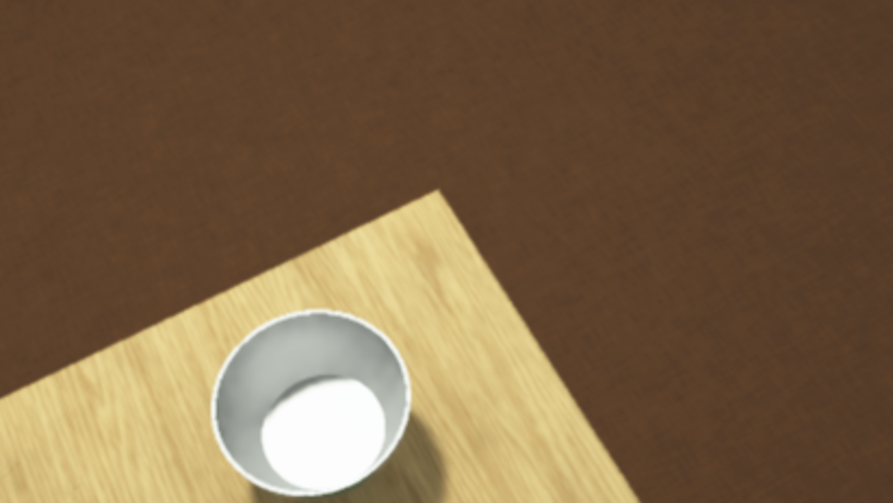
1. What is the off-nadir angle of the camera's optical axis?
30°.
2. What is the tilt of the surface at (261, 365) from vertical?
21°.
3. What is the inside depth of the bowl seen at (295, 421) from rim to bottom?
6cm.
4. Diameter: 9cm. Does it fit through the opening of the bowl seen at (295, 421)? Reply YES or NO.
YES.
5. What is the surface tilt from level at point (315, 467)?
0°.
